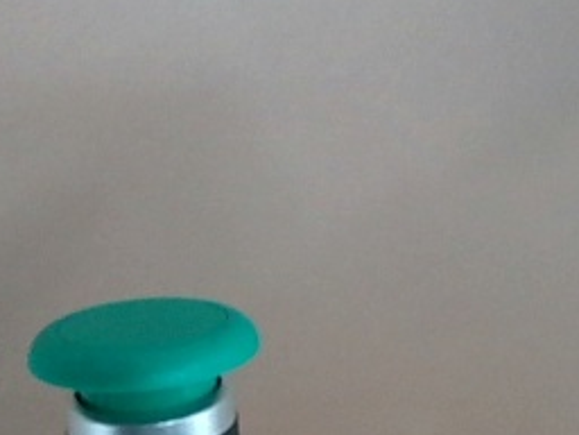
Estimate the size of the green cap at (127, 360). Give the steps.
Real span ≈ 3.5 cm
Edges: (28, 360), (247, 360)
Span in the image = 247 - 28 = 219 px
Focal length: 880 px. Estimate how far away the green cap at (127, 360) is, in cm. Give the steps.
Depth = focal length · real span / span in the image = 880 · 3.5 / 219 = 14.1 cm
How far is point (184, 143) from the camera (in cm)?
38.4
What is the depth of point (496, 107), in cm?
39.4
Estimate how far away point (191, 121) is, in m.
0.382
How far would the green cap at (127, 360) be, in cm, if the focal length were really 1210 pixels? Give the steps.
Depth = focal length · real span / span in the image = 1210 · 3.5 / 219 = 19.3 cm
